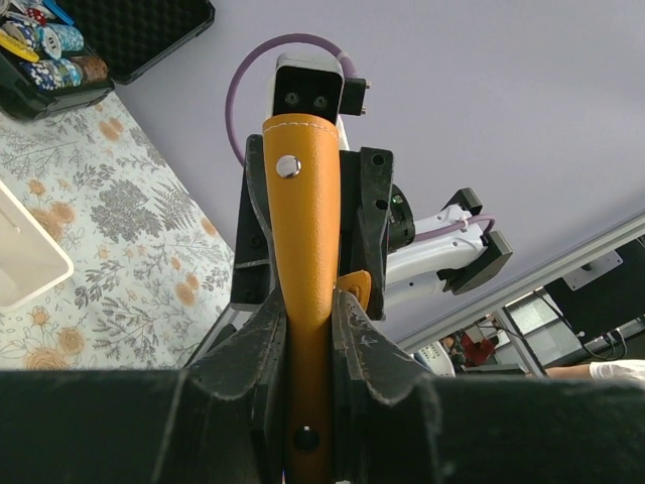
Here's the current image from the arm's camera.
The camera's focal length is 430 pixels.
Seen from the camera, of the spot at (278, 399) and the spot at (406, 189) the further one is the spot at (406, 189).
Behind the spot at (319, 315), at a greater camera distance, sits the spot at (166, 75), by 68.4 cm.
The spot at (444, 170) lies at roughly 80.9 cm from the camera.
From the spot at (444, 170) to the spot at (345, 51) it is 28.0 cm.
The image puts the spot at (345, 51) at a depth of 76.4 cm.
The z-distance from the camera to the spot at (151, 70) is 80.0 cm.
